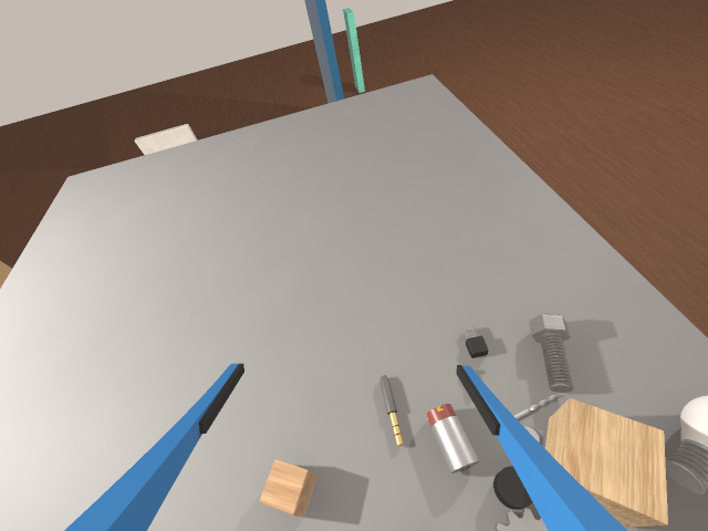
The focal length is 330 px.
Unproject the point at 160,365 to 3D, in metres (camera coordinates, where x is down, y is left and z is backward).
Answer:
(0.125, 0.240, -0.413)

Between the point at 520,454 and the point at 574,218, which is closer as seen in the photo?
the point at 520,454

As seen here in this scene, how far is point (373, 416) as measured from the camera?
33.4 cm

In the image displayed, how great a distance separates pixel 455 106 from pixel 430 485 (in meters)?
0.666

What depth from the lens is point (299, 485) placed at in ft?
0.914

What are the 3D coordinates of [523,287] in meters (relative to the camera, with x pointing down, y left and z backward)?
(0.026, -0.203, -0.396)

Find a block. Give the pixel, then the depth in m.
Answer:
[289,488], 0.278 m

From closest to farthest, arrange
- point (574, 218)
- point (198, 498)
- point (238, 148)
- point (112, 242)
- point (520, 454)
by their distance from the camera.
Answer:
point (520, 454)
point (198, 498)
point (574, 218)
point (112, 242)
point (238, 148)

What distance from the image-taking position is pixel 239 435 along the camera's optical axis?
1.130 feet

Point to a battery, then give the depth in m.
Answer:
[451,438], 0.287 m

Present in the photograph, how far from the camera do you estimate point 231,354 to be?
1.333 ft

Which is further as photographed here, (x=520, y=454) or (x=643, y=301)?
(x=643, y=301)

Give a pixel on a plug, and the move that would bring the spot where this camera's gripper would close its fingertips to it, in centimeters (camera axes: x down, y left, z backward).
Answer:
[391,408], offset (9.5, -3.8, -18.0)

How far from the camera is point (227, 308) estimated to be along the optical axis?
0.453 metres

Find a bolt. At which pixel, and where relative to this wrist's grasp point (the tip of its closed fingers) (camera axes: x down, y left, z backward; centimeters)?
(553,349), offset (3.6, -19.4, -17.6)

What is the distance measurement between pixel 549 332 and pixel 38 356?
643mm

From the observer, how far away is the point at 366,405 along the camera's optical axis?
341 millimetres

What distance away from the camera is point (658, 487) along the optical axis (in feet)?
0.721

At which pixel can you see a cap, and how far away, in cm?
[511,489], 26.3 cm

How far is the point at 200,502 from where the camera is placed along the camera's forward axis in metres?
0.312

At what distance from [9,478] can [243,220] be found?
1.354 ft

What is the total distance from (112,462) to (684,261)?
6.094ft
